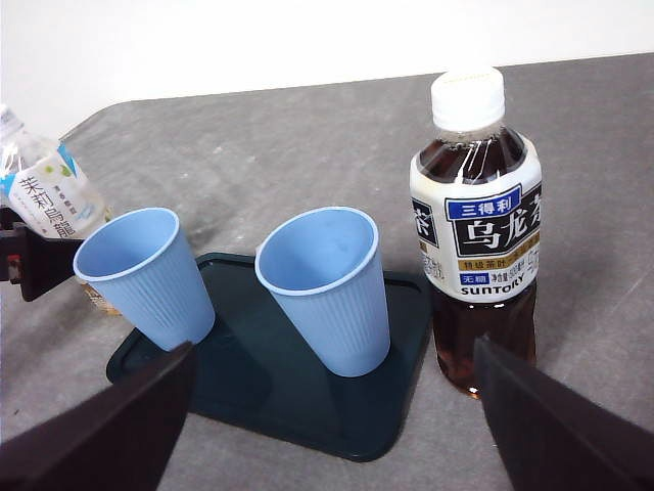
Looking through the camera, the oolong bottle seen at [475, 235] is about 22 cm away.
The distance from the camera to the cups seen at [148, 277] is 33 cm.
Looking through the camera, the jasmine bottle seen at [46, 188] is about 35 cm away.
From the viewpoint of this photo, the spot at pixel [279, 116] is 71 cm away.
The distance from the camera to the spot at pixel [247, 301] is 42 cm.
